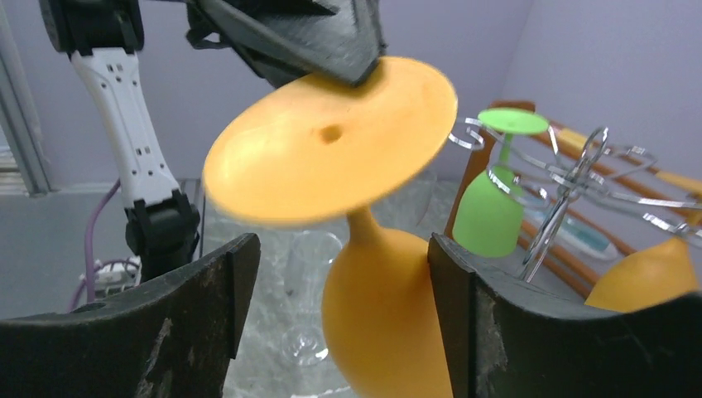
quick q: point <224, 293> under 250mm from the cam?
yes
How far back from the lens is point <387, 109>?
102mm
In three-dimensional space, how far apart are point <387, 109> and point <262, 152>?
39mm
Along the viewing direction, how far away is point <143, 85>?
666mm
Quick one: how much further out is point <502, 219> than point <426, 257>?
295mm
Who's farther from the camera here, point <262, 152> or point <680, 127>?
point <680, 127>
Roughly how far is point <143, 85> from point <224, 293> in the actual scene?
702mm
